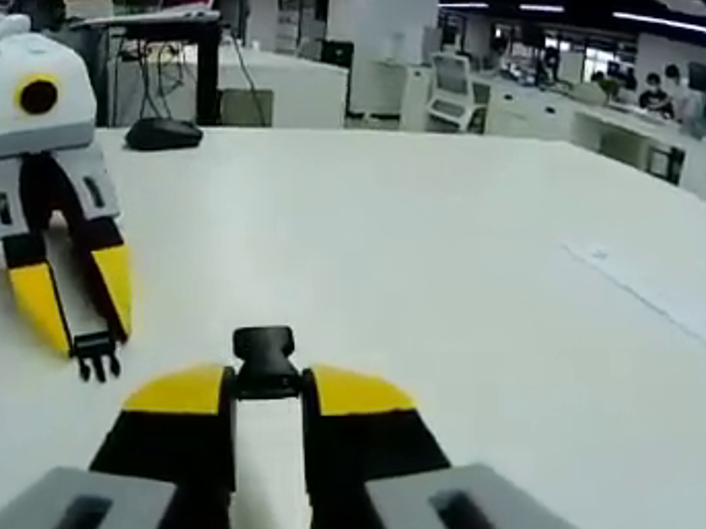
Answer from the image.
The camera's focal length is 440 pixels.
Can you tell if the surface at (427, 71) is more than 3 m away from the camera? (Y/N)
Y
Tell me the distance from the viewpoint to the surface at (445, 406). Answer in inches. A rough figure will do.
8 in
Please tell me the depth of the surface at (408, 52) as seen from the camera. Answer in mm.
4003 mm
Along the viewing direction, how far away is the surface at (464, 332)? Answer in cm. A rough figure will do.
25 cm
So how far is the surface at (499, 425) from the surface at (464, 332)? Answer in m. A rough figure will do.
0.07 m
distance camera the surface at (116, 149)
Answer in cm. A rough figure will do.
47 cm
